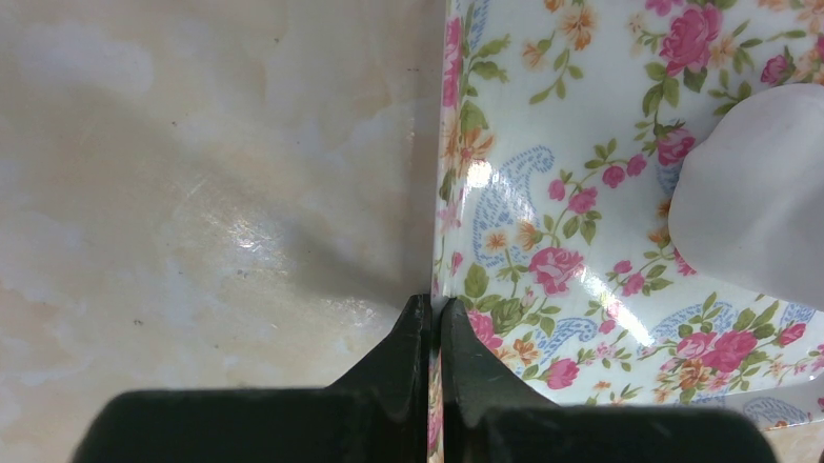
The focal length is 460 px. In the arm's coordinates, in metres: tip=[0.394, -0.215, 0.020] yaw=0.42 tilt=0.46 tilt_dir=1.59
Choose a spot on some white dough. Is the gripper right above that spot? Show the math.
White dough: at (772, 200)
Where the gripper would land: (433, 308)
Error right in the picture ≈ 0.099 m
Error up in the picture ≈ 0.038 m
Picture right, in the arm's axes = (cos(yaw), sin(yaw)) = (cos(0.42), sin(0.42)) = (0.913, 0.408)
Picture up, in the arm's axes = (-sin(yaw), cos(yaw)) = (-0.408, 0.913)
Move = error right × picture right + error up × picture up = 0.099 × (0.913, 0.408) + 0.038 × (-0.408, 0.913) = (0.075, 0.075) m
New position = tip + move = (0.394, -0.215) + (0.075, 0.075) = (0.469, -0.140) m
Distance to move = √(0.075² + 0.075²) = 0.106 m
Lined up (within 0.02 m)? 0.106 ≥ 0.02, so no
